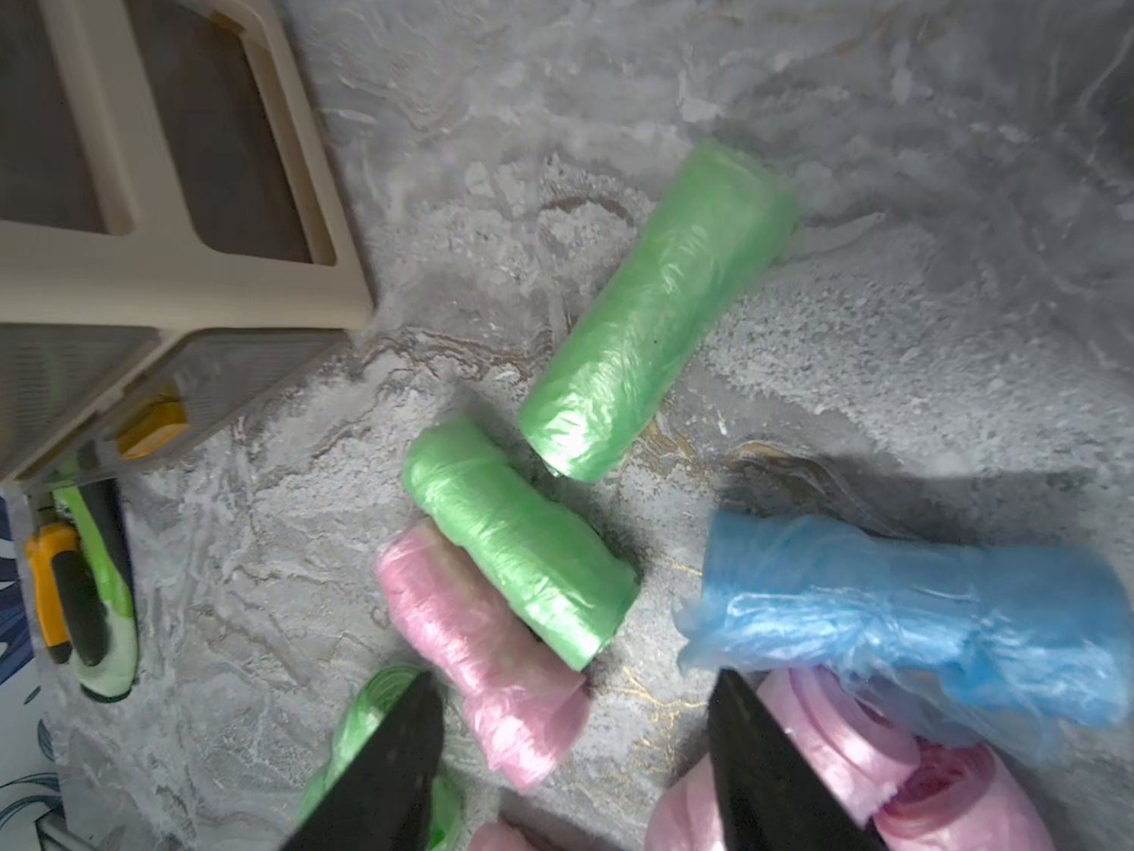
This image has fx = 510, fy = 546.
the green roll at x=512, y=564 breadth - 3.6 centimetres
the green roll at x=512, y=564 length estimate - 10.0 centimetres
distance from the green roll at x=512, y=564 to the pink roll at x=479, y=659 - 4.3 centimetres
